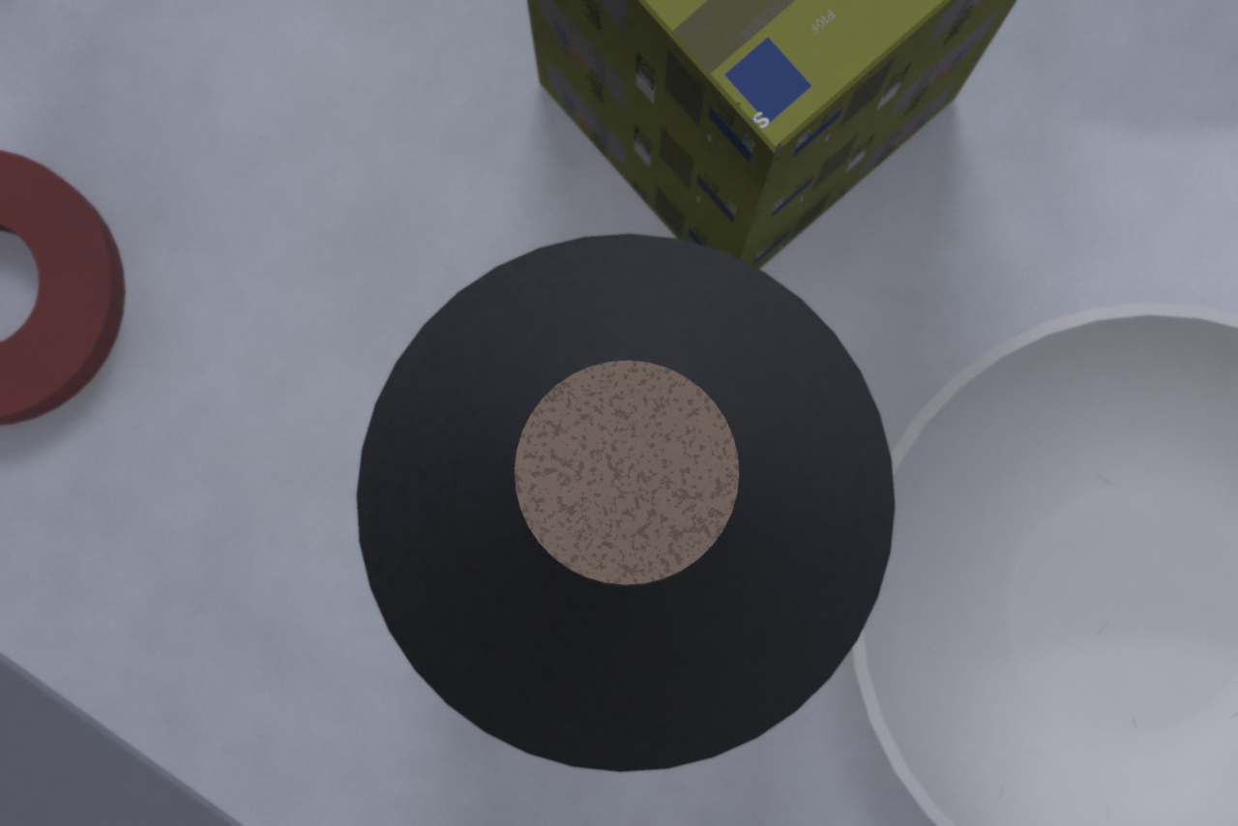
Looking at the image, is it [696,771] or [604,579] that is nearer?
[604,579]

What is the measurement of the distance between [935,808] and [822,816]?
4.7cm

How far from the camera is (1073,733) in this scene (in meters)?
0.653

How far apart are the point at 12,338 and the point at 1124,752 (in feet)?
0.962

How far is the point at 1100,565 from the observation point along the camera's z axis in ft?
2.155

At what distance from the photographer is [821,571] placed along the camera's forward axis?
407 mm

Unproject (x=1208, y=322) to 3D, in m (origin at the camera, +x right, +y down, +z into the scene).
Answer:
(0.140, -0.021, 0.625)

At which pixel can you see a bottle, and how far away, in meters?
(625,502), 0.351 meters

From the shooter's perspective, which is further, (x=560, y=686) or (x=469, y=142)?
(x=469, y=142)

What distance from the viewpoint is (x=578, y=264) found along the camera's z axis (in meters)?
0.422

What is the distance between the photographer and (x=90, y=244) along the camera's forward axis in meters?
0.648

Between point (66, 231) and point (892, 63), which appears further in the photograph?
point (66, 231)

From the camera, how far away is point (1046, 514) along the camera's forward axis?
0.658m

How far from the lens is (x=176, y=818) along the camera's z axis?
143.7cm

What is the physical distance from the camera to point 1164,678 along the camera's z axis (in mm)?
654

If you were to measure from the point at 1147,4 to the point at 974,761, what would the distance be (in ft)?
0.650

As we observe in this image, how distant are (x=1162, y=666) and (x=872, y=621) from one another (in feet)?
0.267

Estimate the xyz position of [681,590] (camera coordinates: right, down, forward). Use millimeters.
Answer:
(9, 26, 378)
